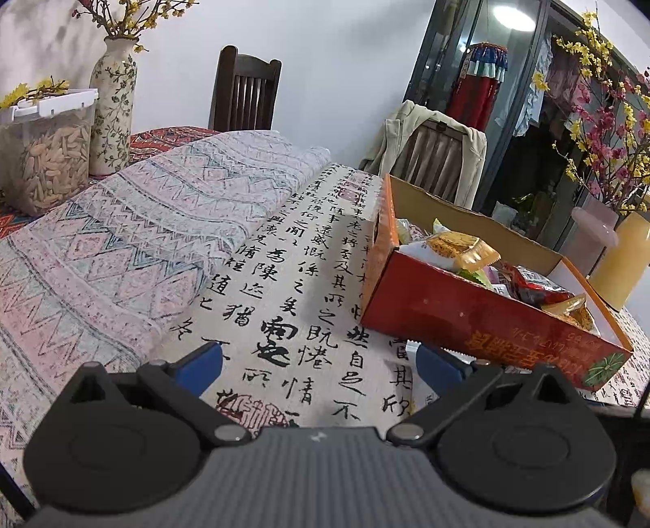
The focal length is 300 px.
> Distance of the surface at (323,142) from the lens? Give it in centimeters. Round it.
177 centimeters.
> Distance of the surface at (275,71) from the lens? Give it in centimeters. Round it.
97 centimeters.
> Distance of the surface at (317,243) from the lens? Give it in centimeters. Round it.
32 centimeters.
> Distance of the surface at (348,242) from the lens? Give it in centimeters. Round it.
34 centimeters.
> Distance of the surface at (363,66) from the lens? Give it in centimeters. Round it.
152 centimeters.
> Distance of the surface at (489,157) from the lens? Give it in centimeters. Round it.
182 centimeters.
